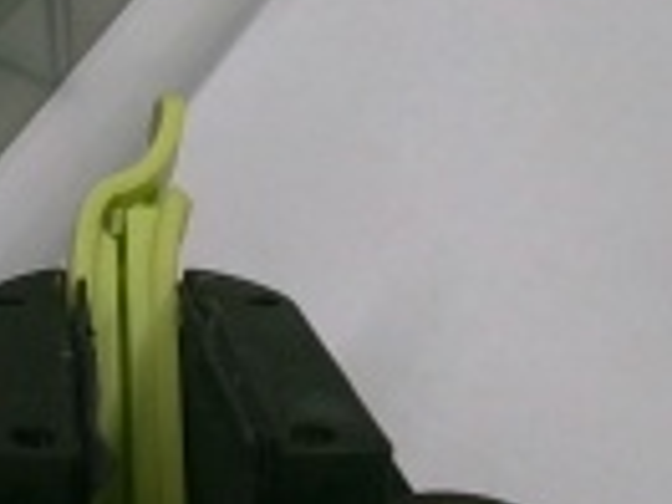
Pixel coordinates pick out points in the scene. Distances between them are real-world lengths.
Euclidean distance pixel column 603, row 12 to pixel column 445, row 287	6.6 cm
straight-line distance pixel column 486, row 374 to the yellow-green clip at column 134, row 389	9.0 cm
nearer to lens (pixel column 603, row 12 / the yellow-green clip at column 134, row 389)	the yellow-green clip at column 134, row 389
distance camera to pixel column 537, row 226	19.0 cm
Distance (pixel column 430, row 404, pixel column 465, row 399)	0.5 cm
